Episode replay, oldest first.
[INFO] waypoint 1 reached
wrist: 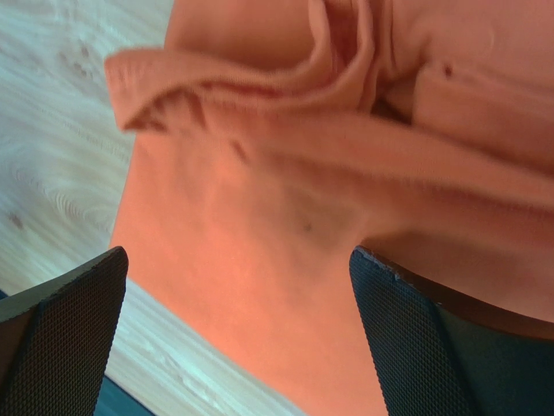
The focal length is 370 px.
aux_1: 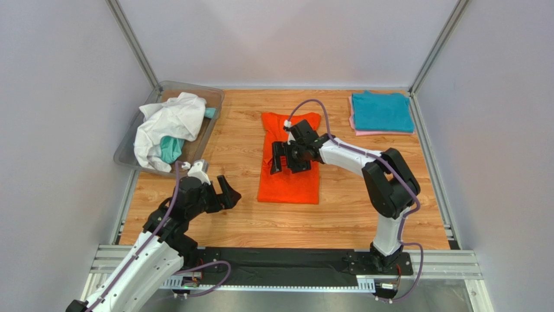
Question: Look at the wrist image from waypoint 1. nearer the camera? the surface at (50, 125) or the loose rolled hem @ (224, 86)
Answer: the loose rolled hem @ (224, 86)

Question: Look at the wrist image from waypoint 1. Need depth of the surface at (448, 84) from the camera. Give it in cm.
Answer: 11.7 centimetres

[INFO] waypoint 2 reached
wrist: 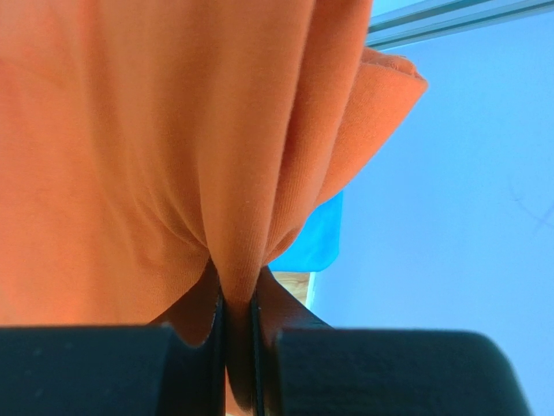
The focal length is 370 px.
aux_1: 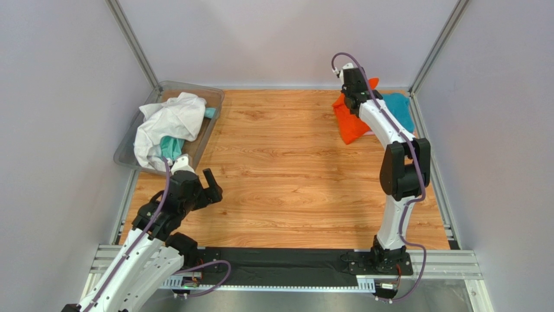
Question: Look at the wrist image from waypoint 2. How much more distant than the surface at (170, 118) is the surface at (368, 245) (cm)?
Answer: 34.6 centimetres

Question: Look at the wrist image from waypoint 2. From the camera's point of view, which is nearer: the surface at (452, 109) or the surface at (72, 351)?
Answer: the surface at (72, 351)

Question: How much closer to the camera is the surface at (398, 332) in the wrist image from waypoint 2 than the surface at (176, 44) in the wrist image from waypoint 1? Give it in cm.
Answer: 11.9 centimetres

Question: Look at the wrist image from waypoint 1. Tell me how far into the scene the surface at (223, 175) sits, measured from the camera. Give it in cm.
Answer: 16.7 centimetres

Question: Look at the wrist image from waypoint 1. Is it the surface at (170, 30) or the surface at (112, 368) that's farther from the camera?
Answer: the surface at (112, 368)

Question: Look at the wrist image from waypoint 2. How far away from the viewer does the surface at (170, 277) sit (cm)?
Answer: 15.1 centimetres

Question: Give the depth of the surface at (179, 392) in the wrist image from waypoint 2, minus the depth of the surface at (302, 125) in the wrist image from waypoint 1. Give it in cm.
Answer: -8.8 centimetres

